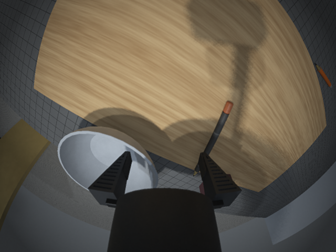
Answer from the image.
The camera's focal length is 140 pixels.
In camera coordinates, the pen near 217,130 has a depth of 156 mm.
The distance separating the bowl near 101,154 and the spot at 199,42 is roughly 186 mm.
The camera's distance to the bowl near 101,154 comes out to 179 mm.
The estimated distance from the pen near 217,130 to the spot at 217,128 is 3 mm.
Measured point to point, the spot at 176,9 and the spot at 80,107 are 149 mm apart.
